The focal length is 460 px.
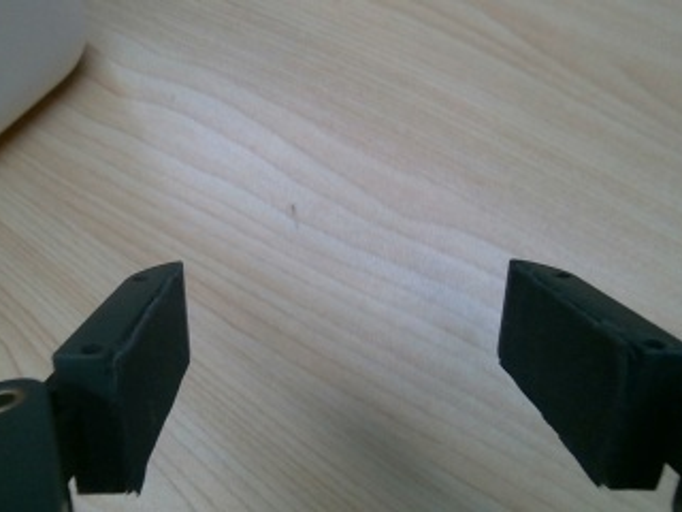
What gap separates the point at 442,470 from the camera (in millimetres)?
141

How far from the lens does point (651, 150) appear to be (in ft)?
0.632

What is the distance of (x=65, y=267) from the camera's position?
0.517 ft

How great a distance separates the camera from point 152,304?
0.258 ft

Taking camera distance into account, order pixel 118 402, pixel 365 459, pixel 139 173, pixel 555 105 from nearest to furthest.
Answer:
pixel 118 402 → pixel 365 459 → pixel 139 173 → pixel 555 105

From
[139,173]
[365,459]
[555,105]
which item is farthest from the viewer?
[555,105]

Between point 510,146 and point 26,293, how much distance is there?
0.189 metres

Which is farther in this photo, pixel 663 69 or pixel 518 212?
pixel 663 69

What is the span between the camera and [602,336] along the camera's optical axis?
0.074m

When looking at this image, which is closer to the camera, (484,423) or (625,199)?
(484,423)

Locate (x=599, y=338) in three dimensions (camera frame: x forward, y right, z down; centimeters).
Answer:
(7.5, 4.0, 1.3)

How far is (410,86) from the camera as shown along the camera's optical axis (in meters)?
0.199

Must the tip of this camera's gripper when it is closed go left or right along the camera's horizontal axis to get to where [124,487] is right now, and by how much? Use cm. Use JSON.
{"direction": "left", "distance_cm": 3.2}

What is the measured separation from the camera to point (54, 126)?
18.1 centimetres

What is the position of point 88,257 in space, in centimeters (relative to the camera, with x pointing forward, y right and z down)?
(16.0, -9.1, 0.0)

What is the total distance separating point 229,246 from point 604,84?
0.563ft

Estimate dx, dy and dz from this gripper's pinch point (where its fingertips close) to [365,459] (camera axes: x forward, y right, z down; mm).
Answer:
(28, 8, 53)

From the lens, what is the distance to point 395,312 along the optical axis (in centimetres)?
15.9

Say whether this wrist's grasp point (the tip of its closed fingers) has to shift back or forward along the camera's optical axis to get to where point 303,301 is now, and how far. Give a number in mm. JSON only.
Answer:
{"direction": "forward", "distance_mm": 46}

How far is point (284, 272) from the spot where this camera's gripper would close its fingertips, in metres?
0.053

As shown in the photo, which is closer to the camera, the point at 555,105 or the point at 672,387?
the point at 672,387

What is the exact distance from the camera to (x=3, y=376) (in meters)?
0.141

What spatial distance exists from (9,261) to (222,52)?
0.402ft

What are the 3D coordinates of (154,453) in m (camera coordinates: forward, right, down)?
(0.136, -0.057, 0.060)

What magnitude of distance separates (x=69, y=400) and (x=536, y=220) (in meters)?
0.162

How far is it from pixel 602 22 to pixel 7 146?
0.264 metres

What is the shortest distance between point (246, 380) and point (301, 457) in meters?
0.029
